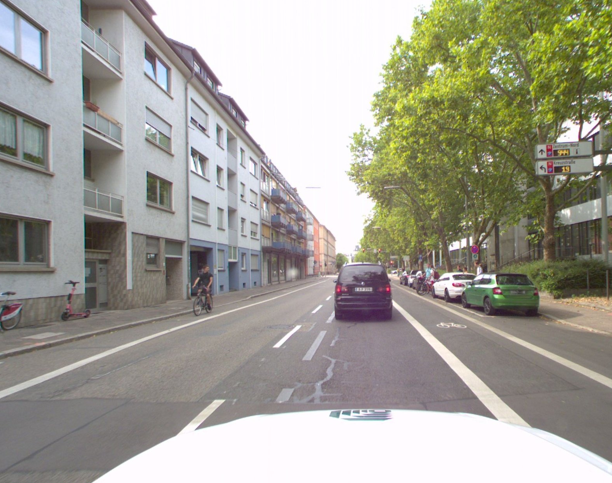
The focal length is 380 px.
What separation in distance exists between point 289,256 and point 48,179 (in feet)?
128

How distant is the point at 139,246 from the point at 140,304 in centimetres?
242

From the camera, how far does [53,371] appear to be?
6460 millimetres

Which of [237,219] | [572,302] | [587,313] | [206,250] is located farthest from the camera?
[237,219]

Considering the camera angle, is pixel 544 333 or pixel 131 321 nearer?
pixel 544 333

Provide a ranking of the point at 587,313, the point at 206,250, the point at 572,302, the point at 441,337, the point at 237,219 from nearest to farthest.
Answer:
the point at 441,337 → the point at 587,313 → the point at 572,302 → the point at 206,250 → the point at 237,219

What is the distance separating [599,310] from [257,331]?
36.1 feet

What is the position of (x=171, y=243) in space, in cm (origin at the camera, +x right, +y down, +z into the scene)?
(-670, 16, 2035)

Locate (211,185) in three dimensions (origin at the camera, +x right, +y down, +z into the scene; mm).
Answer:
(-5791, -3407, 25137)

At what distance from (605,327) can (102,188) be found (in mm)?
18058

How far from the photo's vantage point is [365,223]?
230 ft

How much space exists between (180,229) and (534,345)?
17.8m

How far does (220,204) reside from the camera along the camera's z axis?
26.5m

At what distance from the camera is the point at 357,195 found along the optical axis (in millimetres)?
40551

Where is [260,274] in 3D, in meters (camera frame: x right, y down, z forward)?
(-3.99, 3.04, 35.72)

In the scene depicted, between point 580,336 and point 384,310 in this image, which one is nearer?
point 580,336

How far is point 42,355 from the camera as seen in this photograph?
813cm

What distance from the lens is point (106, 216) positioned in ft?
50.2

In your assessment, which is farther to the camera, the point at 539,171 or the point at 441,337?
the point at 539,171

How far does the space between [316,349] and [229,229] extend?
72.0ft

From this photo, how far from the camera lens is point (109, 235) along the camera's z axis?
16.3 meters

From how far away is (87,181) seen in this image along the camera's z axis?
1627cm

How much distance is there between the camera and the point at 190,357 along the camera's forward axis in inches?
273
